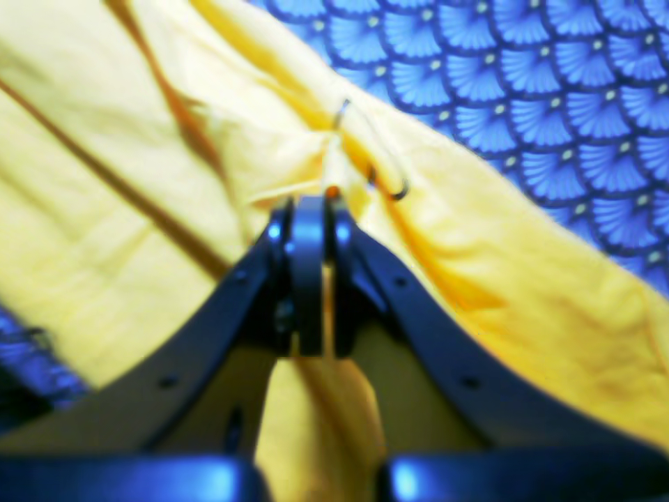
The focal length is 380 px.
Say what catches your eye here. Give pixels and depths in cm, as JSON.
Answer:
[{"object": "T-shirt", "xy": [85, 139], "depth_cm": 16.3}]

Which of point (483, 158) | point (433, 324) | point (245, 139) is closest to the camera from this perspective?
point (433, 324)

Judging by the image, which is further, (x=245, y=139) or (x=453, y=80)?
(x=453, y=80)

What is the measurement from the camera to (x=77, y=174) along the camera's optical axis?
0.557 ft

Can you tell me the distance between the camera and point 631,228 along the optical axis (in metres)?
0.184

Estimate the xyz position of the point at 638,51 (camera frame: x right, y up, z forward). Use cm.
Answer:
(15.7, 10.3, 20.0)

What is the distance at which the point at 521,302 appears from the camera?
150 millimetres

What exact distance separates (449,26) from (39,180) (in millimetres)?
213

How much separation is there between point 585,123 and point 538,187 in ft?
0.139

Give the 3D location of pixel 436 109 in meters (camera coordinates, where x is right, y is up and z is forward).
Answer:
(0.050, 0.070, 0.191)

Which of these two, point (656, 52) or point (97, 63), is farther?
point (656, 52)

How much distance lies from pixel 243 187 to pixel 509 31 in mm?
162

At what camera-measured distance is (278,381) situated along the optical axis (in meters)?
0.160

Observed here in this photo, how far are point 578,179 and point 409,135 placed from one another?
92 millimetres

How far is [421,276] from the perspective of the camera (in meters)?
0.156

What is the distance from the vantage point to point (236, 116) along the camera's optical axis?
14.9 cm

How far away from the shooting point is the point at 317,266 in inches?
3.61

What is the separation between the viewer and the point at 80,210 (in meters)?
0.168
